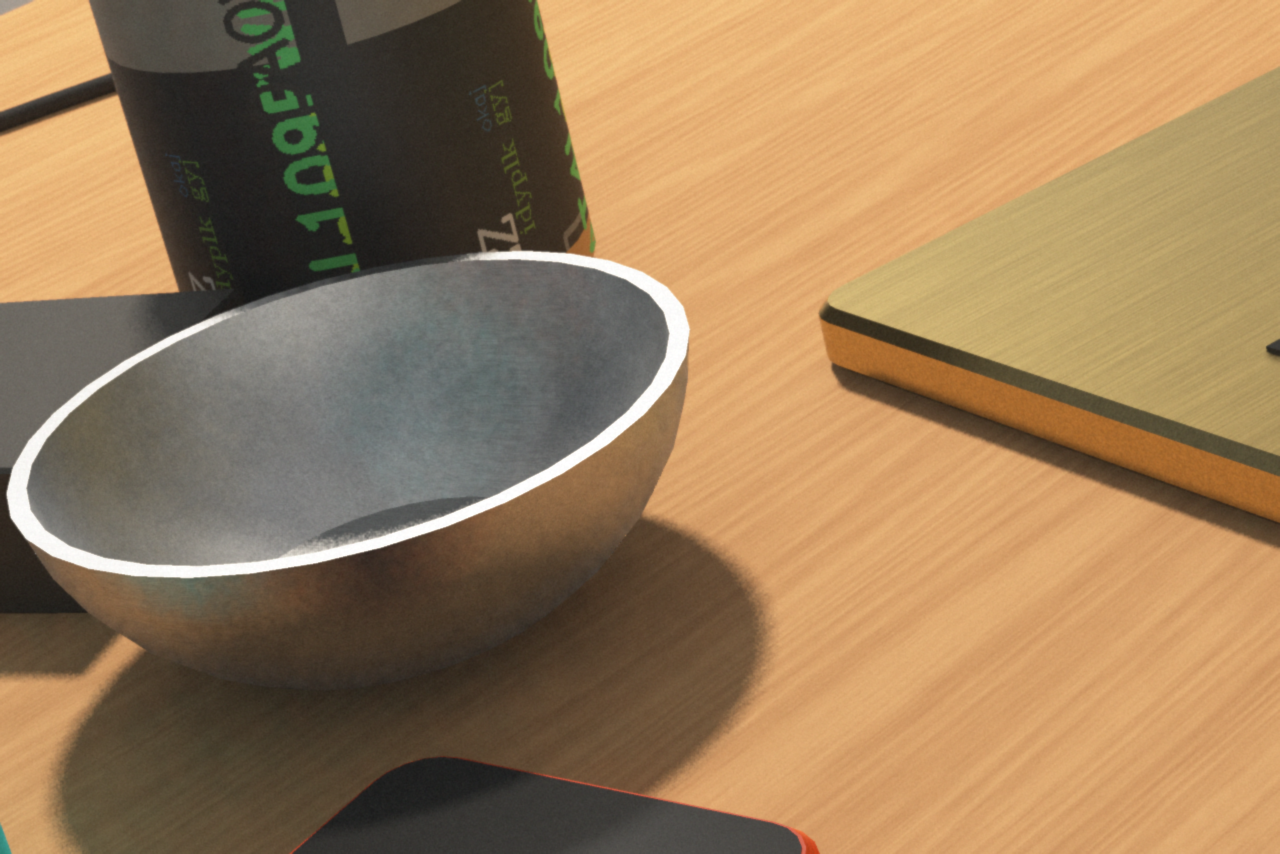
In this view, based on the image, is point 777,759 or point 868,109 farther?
point 868,109

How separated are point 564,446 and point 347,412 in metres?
0.04

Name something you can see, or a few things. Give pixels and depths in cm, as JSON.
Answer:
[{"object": "bowl", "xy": [362, 459], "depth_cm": 49.5}]

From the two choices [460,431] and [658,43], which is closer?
[460,431]

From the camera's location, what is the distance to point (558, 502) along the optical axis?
0.41 m

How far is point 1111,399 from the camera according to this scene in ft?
1.48

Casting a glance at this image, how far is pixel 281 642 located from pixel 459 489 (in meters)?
0.08

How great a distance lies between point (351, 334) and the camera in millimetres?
498

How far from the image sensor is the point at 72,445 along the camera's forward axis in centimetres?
46.9

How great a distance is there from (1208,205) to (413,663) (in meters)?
0.17

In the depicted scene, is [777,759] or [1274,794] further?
[777,759]

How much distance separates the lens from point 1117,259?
19.57 inches

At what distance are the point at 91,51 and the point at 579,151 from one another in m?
0.21

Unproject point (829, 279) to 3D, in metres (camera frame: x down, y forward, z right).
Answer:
(-0.027, 0.547, 0.035)

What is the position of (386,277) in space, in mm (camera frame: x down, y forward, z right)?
(-25, 497, -43)

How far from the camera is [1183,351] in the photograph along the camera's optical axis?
46.0 cm

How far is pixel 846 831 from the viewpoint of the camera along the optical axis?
0.38m

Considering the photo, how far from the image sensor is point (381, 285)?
49.7 cm
